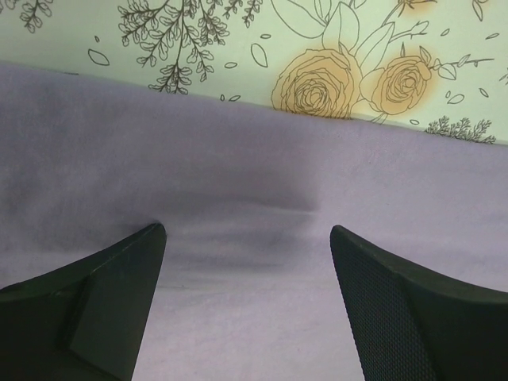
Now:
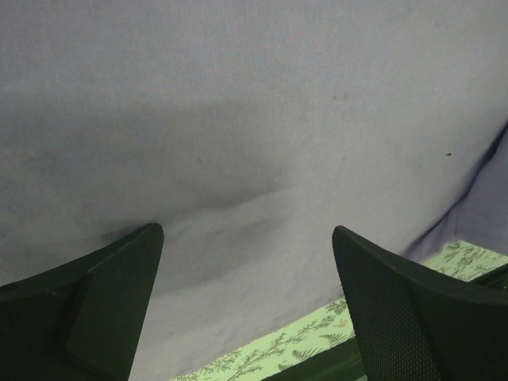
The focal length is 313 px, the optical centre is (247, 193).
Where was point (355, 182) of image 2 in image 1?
hidden
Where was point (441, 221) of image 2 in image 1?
hidden
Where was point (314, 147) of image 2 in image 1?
hidden
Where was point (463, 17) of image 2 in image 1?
out of view
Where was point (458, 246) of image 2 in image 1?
hidden
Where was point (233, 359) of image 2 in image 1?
out of view
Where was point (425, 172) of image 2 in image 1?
hidden
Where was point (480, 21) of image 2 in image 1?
out of view
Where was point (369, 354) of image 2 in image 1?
on the gripper
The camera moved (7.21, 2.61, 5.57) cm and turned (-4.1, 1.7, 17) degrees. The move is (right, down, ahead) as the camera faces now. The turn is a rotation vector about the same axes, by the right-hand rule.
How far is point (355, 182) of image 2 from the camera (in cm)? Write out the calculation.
Same point in image 1: hidden, so can't triangulate
Depth ≈ 19.1 cm
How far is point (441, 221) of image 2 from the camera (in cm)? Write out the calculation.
Same point in image 1: hidden, so can't triangulate
Depth ≈ 27.1 cm
